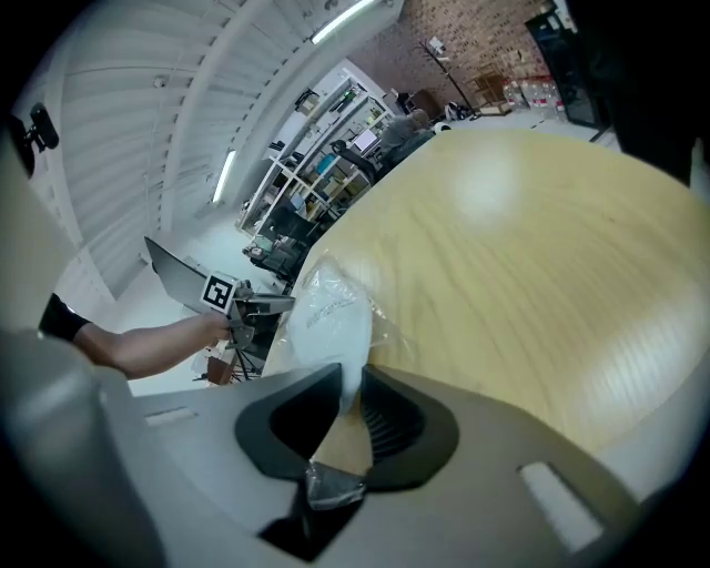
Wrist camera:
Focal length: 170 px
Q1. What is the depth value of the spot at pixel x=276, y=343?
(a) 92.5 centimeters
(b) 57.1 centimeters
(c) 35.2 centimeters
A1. c

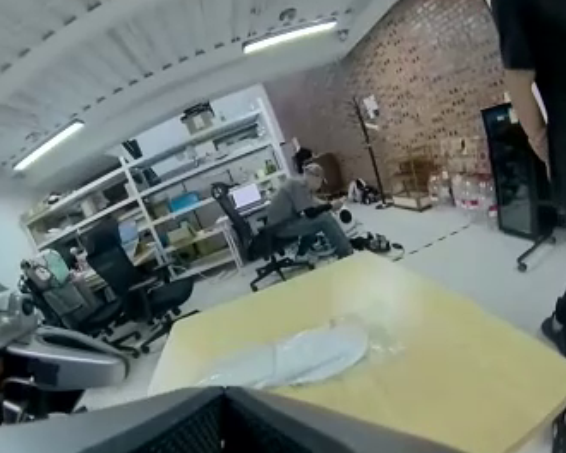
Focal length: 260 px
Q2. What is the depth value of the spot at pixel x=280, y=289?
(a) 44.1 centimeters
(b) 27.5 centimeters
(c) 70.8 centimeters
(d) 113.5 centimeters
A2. c

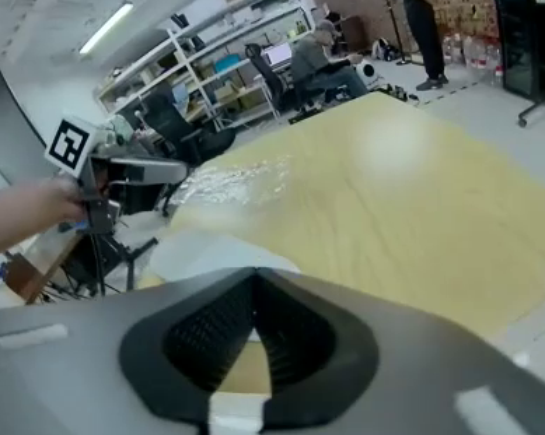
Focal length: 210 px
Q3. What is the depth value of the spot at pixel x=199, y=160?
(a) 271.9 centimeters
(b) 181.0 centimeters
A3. b

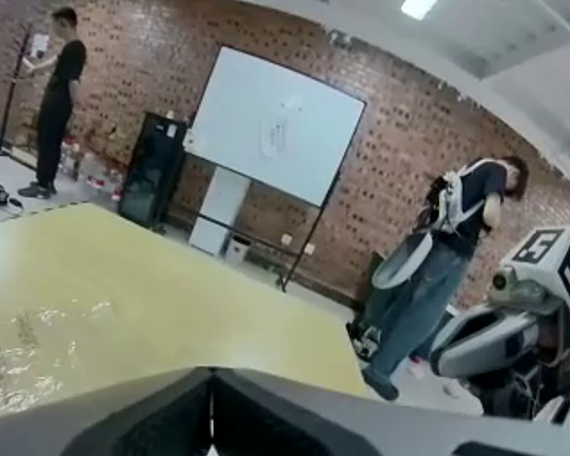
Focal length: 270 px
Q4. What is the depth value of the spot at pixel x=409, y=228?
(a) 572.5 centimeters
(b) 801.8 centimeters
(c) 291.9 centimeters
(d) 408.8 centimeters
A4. c

